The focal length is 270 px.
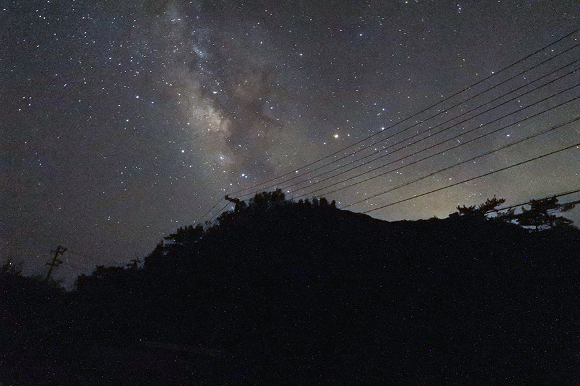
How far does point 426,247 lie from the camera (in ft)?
41.4

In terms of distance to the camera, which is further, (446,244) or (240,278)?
(240,278)

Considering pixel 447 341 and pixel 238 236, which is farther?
pixel 238 236

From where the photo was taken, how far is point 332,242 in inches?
553

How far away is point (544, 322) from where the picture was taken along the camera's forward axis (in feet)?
29.9

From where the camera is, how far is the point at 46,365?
31.0ft

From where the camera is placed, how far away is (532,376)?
8188mm

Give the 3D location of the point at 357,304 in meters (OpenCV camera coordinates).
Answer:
(2.77, 4.59, 11.16)

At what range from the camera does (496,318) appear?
9391 millimetres

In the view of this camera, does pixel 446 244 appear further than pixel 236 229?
No

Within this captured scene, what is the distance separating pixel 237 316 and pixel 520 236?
1381 cm

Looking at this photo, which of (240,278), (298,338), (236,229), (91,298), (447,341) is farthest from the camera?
(91,298)

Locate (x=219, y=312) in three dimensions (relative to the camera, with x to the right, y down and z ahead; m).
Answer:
(-3.94, 6.68, 15.17)

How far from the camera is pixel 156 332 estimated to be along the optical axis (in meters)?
16.9

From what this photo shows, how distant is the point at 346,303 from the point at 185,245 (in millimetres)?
18537

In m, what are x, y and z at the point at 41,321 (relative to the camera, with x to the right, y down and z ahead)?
(-15.85, 8.20, 17.33)

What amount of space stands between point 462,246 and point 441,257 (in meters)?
1.14

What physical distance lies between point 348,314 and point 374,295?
1.34 m

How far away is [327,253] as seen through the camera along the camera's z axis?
1367cm

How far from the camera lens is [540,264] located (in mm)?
10555

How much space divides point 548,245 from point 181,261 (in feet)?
75.6

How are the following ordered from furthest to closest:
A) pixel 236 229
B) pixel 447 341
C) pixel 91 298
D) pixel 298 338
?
pixel 91 298, pixel 236 229, pixel 298 338, pixel 447 341

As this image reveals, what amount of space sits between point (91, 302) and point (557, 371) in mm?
29550
